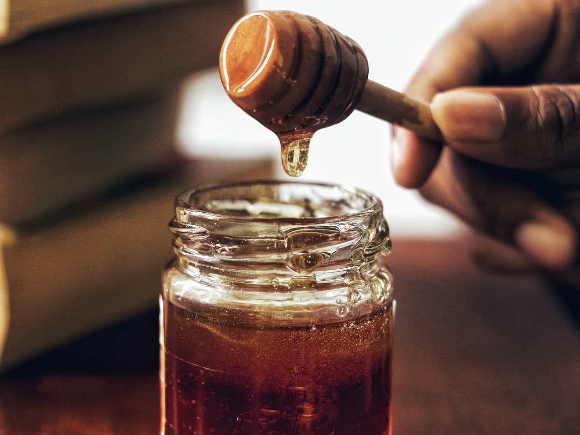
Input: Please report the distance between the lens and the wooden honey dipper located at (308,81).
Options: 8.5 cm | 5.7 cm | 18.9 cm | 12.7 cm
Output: 18.9 cm
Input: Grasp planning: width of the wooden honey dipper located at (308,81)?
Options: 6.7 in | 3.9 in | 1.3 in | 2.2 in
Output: 1.3 in
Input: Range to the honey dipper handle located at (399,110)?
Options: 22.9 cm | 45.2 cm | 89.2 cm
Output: 22.9 cm
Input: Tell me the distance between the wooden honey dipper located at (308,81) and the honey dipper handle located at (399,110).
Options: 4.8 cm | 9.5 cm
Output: 4.8 cm
